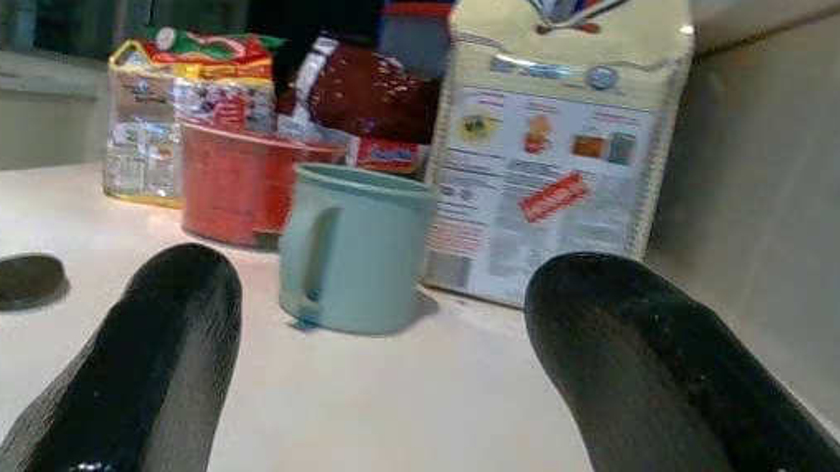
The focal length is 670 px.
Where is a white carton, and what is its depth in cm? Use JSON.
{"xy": [552, 154], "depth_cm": 43.6}
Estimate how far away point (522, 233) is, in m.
0.451
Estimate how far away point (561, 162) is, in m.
0.435
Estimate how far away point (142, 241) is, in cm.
47.0
